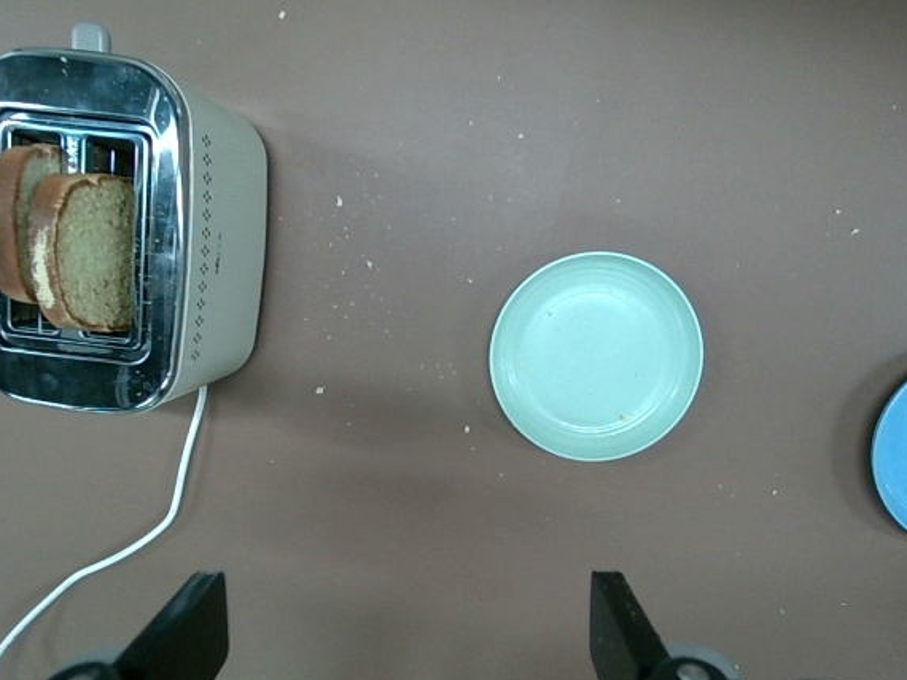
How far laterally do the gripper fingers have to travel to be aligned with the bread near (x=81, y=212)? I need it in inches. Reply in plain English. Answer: My estimate is 8.9 inches left.
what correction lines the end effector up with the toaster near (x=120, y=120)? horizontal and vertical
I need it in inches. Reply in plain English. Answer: You'd go 8.3 inches left and 7.7 inches up.
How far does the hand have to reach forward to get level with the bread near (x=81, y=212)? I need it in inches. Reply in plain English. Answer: Looks like 9.5 inches.
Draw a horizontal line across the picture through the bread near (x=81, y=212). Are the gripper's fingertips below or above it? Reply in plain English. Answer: In the picture, the gripper's fingertips are below the bread near (x=81, y=212).
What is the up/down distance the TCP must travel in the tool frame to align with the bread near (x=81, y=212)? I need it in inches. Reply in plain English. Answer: Go 5.1 inches up.
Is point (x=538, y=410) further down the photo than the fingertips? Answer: No.
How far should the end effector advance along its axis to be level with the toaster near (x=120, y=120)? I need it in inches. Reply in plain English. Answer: Approx. 10.4 inches.
